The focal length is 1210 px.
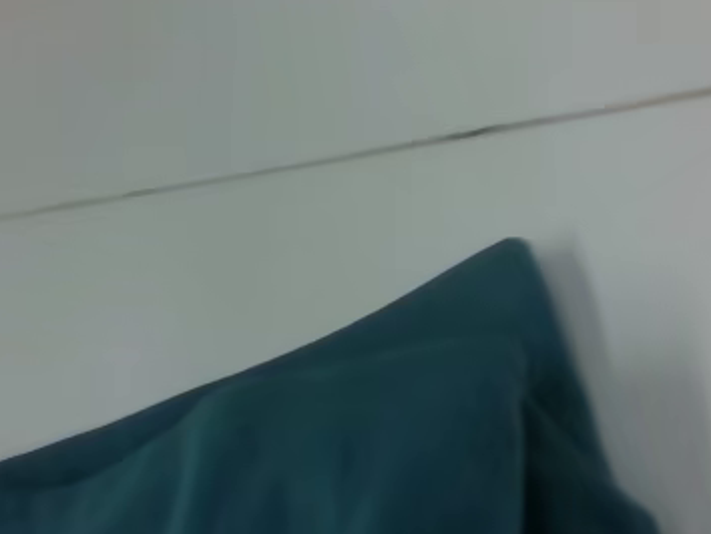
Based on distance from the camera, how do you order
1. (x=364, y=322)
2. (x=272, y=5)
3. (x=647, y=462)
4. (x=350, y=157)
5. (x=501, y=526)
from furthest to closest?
(x=272, y=5)
(x=350, y=157)
(x=364, y=322)
(x=647, y=462)
(x=501, y=526)

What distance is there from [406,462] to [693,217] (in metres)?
0.107

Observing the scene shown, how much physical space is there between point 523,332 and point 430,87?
99 millimetres

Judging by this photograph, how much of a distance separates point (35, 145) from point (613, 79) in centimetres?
20.4

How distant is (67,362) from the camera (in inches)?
14.28

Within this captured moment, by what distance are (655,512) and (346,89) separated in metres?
0.168

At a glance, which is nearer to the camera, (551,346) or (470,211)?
(551,346)

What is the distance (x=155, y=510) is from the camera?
10.49 inches

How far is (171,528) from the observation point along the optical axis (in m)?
0.256

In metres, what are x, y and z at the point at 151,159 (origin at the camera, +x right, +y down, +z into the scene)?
(-0.067, -0.035, 0.397)

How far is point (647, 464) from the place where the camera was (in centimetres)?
27.1

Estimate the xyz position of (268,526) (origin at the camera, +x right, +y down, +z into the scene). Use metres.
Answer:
(-0.018, 0.053, 0.243)

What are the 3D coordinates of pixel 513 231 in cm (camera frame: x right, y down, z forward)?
(4.1, -0.9, 32.1)

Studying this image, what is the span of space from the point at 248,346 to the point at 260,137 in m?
0.076

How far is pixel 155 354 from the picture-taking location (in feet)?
1.145

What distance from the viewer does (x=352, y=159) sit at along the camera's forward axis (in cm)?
35.9

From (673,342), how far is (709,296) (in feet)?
0.046

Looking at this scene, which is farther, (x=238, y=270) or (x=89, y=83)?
(x=89, y=83)

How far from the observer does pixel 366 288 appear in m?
0.330

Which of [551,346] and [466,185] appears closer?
[551,346]

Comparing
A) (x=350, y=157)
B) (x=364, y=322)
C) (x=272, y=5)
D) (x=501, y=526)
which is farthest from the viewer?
(x=272, y=5)

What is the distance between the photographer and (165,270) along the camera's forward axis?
36.7cm

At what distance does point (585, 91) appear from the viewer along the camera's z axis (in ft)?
1.104
